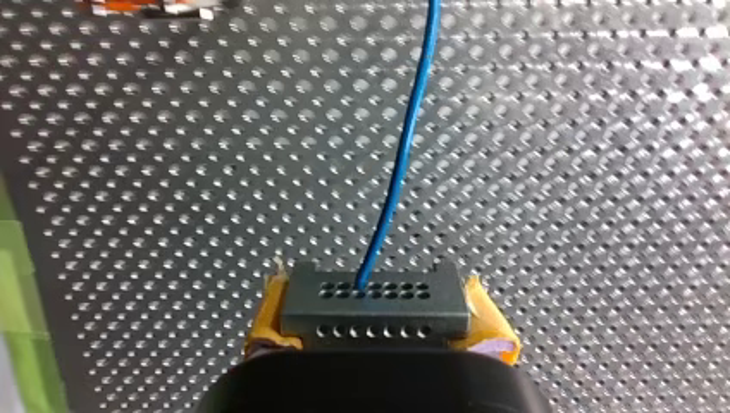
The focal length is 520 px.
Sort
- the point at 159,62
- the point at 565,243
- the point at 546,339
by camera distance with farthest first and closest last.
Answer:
the point at 546,339 > the point at 565,243 > the point at 159,62

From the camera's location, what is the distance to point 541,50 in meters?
0.355

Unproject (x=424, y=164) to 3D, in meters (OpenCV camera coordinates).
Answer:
(0.043, -0.043, 0.388)

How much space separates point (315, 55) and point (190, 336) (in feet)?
0.869

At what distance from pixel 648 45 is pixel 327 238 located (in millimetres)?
266

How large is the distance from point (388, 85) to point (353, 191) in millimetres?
84

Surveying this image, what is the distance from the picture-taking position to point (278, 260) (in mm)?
423

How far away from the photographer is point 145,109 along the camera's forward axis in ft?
1.211

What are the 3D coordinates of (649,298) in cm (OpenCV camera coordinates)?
(23.8, 6.5, 43.9)

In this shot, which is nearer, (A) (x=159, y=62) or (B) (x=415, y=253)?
(A) (x=159, y=62)

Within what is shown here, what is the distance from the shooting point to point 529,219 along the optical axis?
0.407 metres

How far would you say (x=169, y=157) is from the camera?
1.262ft

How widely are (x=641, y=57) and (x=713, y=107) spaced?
0.069 meters

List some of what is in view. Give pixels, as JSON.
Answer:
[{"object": "grey connector", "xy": [376, 298]}, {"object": "blue cable", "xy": [405, 155]}, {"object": "orange-tipped clip", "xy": [119, 4]}]

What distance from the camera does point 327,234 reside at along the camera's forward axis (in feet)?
1.354

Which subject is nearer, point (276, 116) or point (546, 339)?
point (276, 116)

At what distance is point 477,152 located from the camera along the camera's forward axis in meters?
0.384

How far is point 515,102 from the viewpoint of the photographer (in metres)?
0.368
